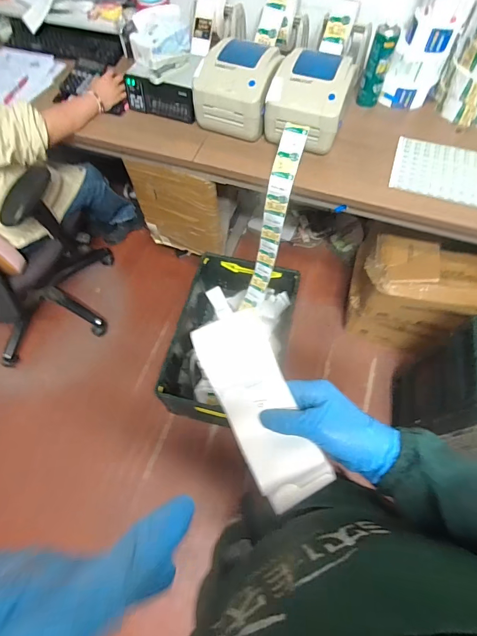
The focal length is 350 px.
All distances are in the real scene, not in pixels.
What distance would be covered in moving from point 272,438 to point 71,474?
1303 mm

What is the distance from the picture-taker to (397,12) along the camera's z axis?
985 mm

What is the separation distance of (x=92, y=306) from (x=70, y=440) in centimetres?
56.7

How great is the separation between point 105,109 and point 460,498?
1263 mm

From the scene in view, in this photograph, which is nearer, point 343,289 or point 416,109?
point 416,109

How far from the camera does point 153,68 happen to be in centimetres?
98.1

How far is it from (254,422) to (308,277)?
1323 millimetres

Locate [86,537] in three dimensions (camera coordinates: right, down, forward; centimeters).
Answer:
(-55.3, 80.0, 126.4)

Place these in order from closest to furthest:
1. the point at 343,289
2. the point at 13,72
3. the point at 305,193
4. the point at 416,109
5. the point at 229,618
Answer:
the point at 229,618, the point at 305,193, the point at 416,109, the point at 13,72, the point at 343,289

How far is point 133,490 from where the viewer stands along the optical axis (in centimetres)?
130.3

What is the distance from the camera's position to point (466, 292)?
1.018 meters

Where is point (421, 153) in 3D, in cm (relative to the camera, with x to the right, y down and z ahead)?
(51.2, -46.1, 97.1)

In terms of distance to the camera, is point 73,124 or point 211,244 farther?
point 211,244

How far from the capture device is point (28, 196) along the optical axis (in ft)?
3.233

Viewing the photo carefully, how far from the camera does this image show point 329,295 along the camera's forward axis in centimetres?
157.7

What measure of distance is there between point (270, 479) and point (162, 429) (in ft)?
3.749

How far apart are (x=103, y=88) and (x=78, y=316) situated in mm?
872

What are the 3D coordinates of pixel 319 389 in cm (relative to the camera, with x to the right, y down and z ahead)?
(8.0, 7.1, 34.2)

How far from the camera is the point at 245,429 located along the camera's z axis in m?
0.338

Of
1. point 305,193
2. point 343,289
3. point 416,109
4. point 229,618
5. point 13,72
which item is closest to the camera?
point 229,618

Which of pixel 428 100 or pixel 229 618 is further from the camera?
pixel 428 100

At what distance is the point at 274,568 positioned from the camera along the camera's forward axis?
0.328 meters

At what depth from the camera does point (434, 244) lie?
1045 millimetres
